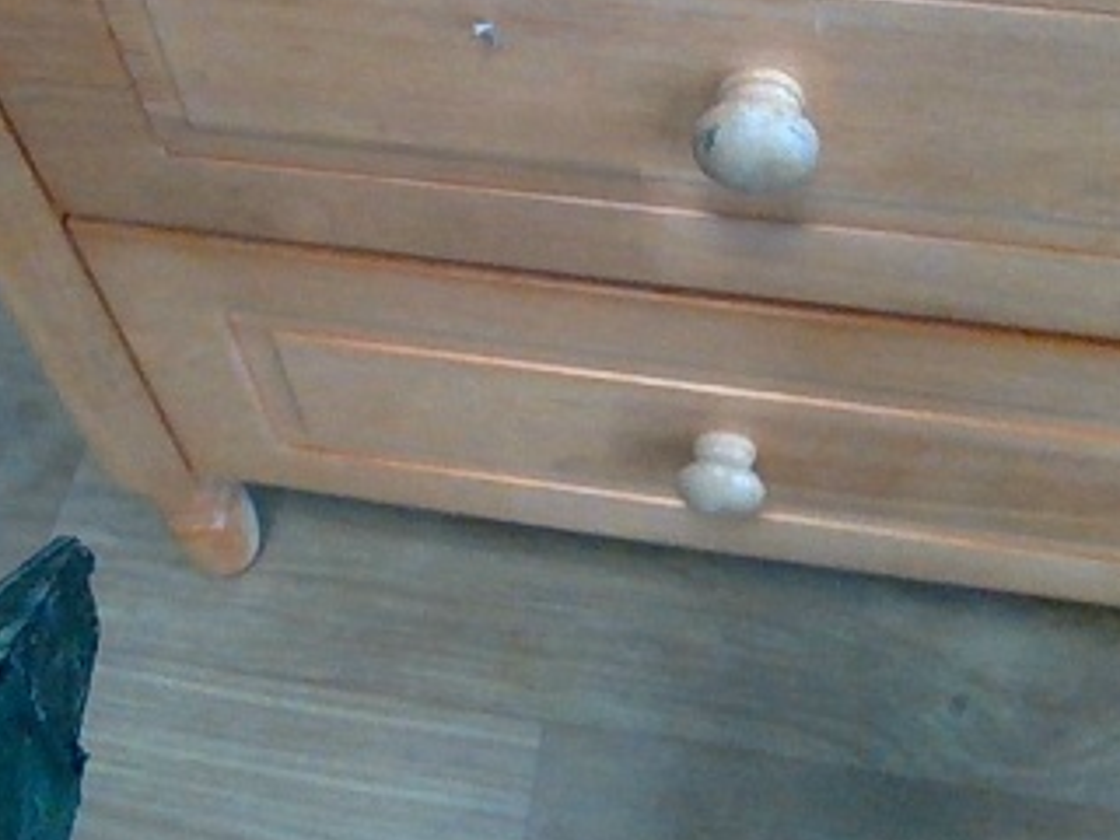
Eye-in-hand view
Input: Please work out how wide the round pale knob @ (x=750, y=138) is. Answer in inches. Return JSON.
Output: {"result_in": 0.9}
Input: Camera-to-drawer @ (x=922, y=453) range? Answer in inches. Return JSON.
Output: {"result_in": 15.4}
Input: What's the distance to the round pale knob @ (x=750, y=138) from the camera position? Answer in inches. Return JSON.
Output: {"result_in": 10.8}
